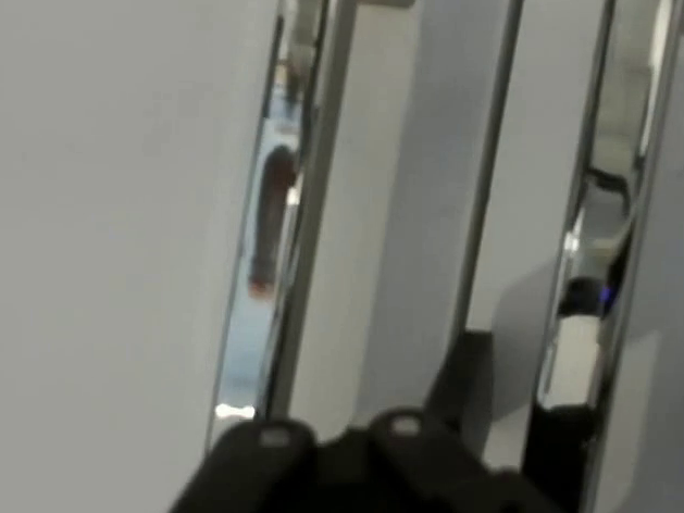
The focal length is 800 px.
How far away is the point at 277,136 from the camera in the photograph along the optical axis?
150 mm

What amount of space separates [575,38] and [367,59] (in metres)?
0.046

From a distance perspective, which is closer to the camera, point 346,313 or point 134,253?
point 346,313

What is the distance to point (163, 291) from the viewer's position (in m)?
0.205

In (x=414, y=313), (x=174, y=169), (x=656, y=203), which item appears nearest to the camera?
(x=656, y=203)

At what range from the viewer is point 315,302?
0.179 m

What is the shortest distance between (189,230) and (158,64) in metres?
0.042

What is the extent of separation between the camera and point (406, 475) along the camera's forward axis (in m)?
0.111

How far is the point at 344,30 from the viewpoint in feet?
0.495

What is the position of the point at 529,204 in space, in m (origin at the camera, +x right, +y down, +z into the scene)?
(0.038, -0.011, 0.160)

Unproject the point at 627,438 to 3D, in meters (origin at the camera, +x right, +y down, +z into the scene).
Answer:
(0.056, 0.036, 0.149)

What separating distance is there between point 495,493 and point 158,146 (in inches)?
5.54

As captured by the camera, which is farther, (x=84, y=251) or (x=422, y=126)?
(x=84, y=251)

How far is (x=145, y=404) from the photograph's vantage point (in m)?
0.206

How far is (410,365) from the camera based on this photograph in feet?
0.558

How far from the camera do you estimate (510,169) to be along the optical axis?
162 mm

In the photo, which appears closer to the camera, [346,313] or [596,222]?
[596,222]

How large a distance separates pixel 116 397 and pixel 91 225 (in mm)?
44

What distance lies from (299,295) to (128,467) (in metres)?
0.085

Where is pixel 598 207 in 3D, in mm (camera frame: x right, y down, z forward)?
(42, -8, 128)

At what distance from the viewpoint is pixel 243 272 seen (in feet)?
0.498

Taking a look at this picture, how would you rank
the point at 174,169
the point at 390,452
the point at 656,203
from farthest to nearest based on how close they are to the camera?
the point at 174,169
the point at 656,203
the point at 390,452
